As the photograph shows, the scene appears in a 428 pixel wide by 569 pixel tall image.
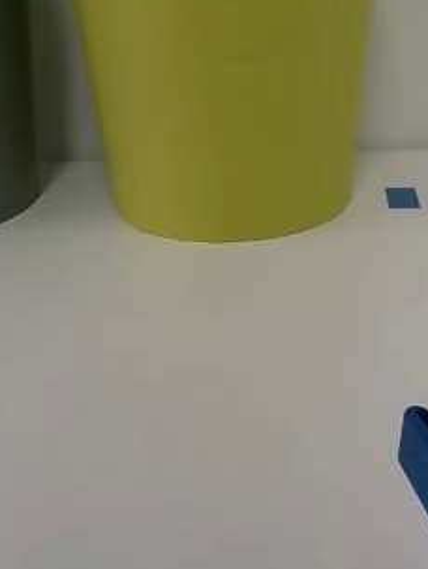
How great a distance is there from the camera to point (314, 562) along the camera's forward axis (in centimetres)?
22.8

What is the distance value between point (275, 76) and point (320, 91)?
0.103 feet

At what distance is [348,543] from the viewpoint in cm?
23.5

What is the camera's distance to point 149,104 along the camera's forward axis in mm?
407

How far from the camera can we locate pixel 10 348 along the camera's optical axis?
342 millimetres

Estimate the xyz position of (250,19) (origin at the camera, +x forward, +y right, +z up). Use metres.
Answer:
(0.374, 0.019, 0.137)

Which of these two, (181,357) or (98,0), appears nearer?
(181,357)

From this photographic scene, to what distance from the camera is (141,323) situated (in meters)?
0.357

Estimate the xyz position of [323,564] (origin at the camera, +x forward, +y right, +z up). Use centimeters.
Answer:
(22.8, 3.1, -8.2)

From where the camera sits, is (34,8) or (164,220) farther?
(34,8)

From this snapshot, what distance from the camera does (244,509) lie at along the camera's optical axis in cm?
24.8

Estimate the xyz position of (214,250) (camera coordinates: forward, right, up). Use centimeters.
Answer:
(43.1, 0.0, 2.0)

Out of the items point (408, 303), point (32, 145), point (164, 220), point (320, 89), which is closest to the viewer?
point (408, 303)

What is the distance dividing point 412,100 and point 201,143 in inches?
9.07

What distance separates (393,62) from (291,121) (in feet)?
0.606

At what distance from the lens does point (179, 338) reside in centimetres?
34.4

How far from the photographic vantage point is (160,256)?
1.398ft

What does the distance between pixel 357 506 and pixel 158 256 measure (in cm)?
21.2

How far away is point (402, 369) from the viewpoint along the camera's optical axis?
12.46 inches

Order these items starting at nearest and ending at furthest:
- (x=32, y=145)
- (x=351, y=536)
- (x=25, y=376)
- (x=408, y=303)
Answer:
(x=351, y=536) → (x=25, y=376) → (x=408, y=303) → (x=32, y=145)

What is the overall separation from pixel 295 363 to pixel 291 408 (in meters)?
0.032

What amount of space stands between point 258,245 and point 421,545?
227 millimetres

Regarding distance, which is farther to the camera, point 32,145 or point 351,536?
point 32,145
